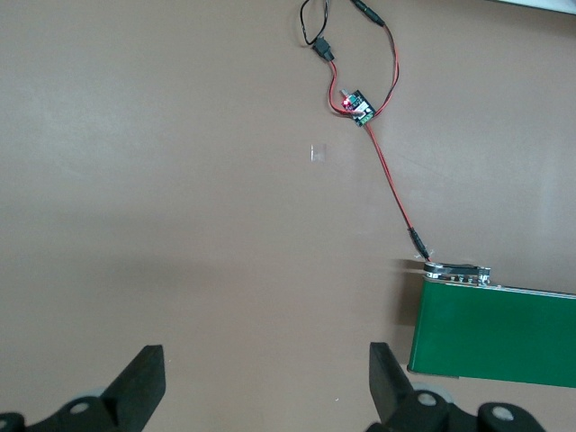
<question>Tell me how far it is between the spot at <319, 246> and the spot at <343, 236>.
(1) 1.1 cm
(2) 4.5 cm
(3) 2.2 cm</question>
<answer>(2) 4.5 cm</answer>
<question>How far is the spot at <535, 310> from me, looking through this camera?
(1) 114.8 cm
(2) 54.8 cm</question>
<answer>(2) 54.8 cm</answer>
<question>Is the spot at <25, 375> more distant from the camera than 30 cm?
(1) No
(2) Yes</question>
<answer>(2) Yes</answer>
<question>Length of the straight line joining the spot at <535, 310> and the spot at <406, 330>?
(1) 20.2 cm
(2) 57.4 cm
(3) 34.0 cm
(4) 96.7 cm</question>
<answer>(1) 20.2 cm</answer>
<question>Tell me the distance between the camera and the spot at <76, 271>.
(1) 57.8 cm
(2) 100.4 cm
(3) 174.4 cm</question>
<answer>(1) 57.8 cm</answer>
<question>The spot at <343, 236> is less than 30 cm from camera, true?
(1) Yes
(2) No</question>
<answer>(2) No</answer>
<question>From where this photo was taken, how far away is the spot at <406, 330>?
(1) 61.7 cm
(2) 32.6 cm</question>
<answer>(1) 61.7 cm</answer>
